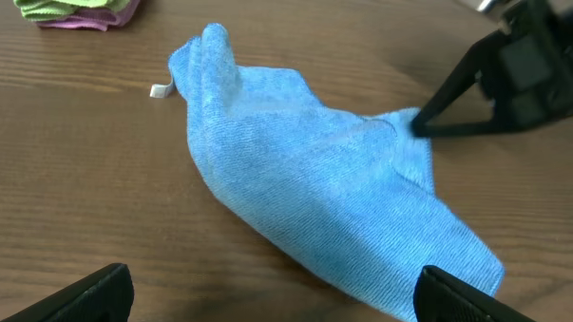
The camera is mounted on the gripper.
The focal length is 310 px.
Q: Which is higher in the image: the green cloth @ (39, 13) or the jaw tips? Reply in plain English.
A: In the image, the green cloth @ (39, 13) appears higher than the jaw tips.
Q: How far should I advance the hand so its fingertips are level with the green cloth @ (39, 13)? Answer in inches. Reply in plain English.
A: The forward offset of the green cloth @ (39, 13) from the gripper's fingertips along the tool axis is 11.0 in.
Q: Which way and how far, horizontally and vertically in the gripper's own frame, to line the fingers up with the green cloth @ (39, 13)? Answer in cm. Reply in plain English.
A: The alignment correction needed for the green cloth @ (39, 13) in the tool frame is 23.7 cm to the left and 7.9 cm up.
